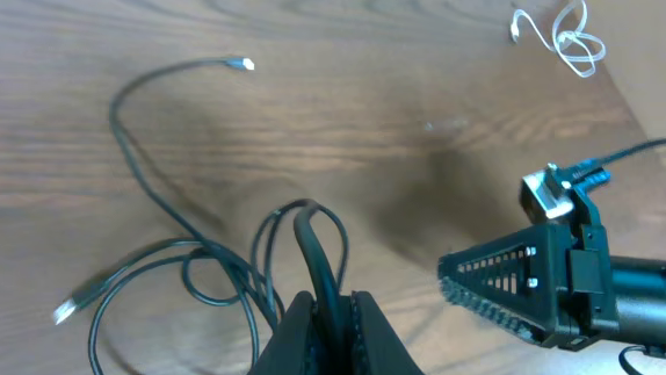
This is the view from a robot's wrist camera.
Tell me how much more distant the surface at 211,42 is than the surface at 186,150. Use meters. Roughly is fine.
0.06 m

